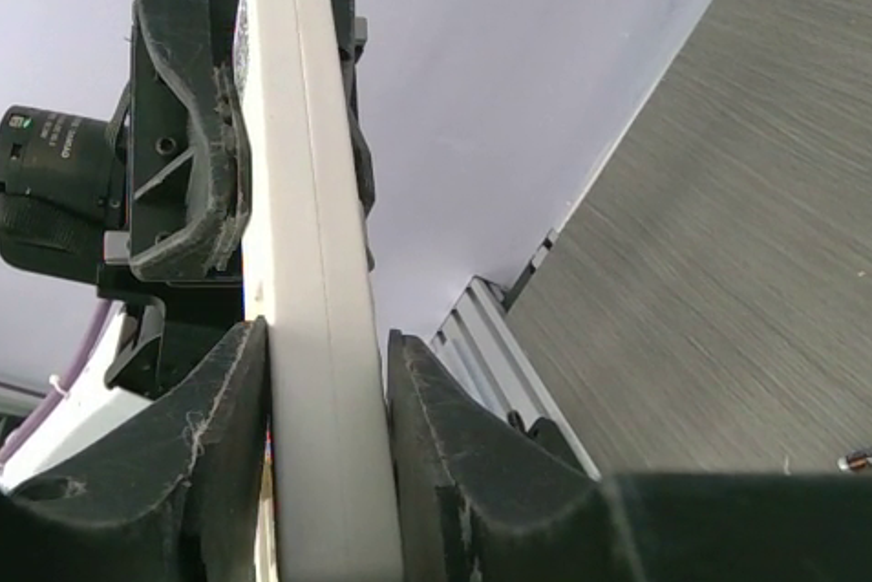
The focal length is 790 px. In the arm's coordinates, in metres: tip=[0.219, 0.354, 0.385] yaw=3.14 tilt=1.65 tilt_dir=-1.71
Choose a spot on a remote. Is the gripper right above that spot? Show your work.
Remote: pixel (306, 216)
Going straight down, the gripper lands: right of the image
Offset right in the image ~ 0.015 m, after correcting for the viewing angle (in raw pixels, the point is left of the landing spot)
Offset up in the image ~ 0.014 m
Image right, in the arm's axes = (cos(yaw), sin(yaw)) = (cos(3.14), sin(3.14)) = (-1.000, 0.002)
Image up, in the arm's axes = (-sin(yaw), cos(yaw)) = (-0.002, -1.000)
Move = offset right * image right + offset up * image up = 0.015 * (-1.000, 0.002) + 0.014 * (-0.002, -1.000) = (-0.015, -0.014) m
Target = tip + move = (0.219, 0.354) + (-0.015, -0.014) = (0.204, 0.340) m
Distance to move = sqrt((-0.015)**2 + (-0.014)**2) = 0.021 m
Lined up (within 0.02 m)? 0.021 >= 0.02, so no
